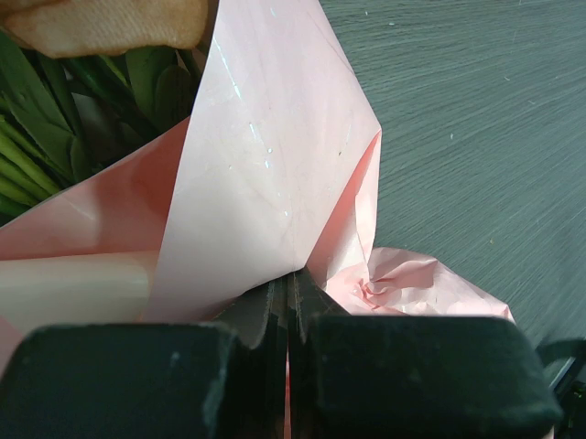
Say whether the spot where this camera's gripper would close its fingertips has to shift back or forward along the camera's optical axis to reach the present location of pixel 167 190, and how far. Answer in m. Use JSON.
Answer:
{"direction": "back", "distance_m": 0.020}

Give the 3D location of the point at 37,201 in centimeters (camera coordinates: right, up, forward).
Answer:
(-8.9, 0.7, 12.4)

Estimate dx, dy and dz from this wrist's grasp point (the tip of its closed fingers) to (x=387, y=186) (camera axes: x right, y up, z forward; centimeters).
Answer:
(6.2, 4.0, 7.6)

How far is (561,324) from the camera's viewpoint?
0.388 metres

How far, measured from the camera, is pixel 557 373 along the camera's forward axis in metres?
0.387

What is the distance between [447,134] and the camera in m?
0.258

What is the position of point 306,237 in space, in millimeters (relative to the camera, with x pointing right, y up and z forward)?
(4, -5, 120)

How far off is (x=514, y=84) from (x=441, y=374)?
0.357 m

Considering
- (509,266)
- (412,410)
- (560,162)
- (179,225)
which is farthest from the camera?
(560,162)

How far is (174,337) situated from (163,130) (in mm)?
124

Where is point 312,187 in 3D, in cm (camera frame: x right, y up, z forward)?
(0.6, 1.1, 11.9)

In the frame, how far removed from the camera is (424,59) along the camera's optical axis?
9.49 inches

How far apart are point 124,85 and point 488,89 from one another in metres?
0.275

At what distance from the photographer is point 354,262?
5.68 inches

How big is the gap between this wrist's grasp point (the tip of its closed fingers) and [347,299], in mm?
30

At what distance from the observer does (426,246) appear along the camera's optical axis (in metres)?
0.250

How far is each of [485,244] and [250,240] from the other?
10.14 inches

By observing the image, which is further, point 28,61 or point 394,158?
point 394,158

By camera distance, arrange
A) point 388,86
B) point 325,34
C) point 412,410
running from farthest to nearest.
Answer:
point 388,86 > point 325,34 > point 412,410

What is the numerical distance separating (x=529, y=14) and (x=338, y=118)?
1.039 feet

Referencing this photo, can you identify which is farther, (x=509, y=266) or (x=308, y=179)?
(x=509, y=266)

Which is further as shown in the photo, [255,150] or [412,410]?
[255,150]

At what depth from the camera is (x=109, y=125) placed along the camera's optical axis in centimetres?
13.4

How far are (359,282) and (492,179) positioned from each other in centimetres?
20.4

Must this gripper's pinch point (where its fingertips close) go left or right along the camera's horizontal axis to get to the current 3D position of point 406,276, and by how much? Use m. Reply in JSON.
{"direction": "right", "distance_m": 0.058}

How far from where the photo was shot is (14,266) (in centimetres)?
10.2

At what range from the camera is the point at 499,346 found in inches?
1.30
